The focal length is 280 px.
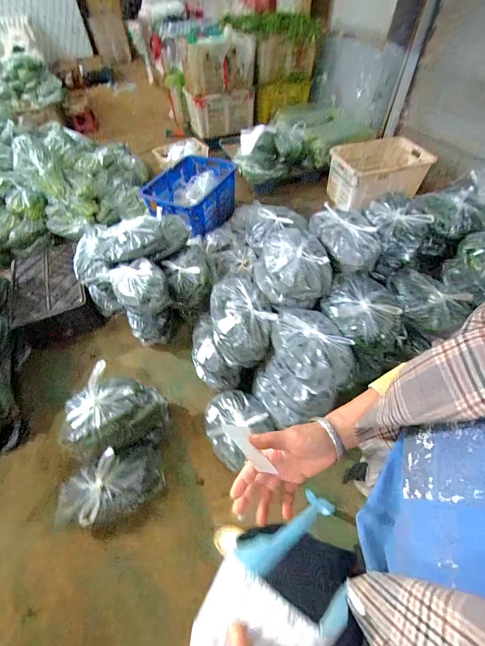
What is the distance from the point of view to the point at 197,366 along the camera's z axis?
1.366 meters

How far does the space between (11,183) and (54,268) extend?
0.744m

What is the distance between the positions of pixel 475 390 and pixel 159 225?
55.14 inches

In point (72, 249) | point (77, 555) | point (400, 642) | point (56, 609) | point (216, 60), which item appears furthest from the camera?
point (216, 60)

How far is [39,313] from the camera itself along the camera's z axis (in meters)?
1.438

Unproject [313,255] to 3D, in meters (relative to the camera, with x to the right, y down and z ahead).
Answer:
(0.288, -0.273, 1.123)

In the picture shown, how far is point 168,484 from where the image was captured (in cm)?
111.8

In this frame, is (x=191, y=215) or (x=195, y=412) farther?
(x=191, y=215)

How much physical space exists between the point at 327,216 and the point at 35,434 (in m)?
1.660

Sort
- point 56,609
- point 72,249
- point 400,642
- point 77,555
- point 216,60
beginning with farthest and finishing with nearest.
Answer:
point 216,60
point 72,249
point 77,555
point 56,609
point 400,642

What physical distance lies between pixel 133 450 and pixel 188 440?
238 millimetres

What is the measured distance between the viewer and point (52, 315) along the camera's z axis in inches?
56.89

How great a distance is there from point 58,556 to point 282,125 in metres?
3.124

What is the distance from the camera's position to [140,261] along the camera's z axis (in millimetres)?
1324

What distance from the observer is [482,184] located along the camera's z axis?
1.243 m

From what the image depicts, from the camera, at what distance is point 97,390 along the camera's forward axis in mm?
1076

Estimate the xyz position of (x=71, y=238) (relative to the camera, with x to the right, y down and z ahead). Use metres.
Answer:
(-1.148, -0.569, 1.869)

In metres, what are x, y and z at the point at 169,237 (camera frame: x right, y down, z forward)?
(-0.364, -0.427, 1.384)

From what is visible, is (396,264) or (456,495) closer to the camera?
(456,495)

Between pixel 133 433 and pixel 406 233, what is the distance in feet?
4.644

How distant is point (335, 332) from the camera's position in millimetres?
1039

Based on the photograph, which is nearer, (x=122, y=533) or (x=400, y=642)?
(x=400, y=642)

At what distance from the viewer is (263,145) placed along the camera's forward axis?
210.0cm
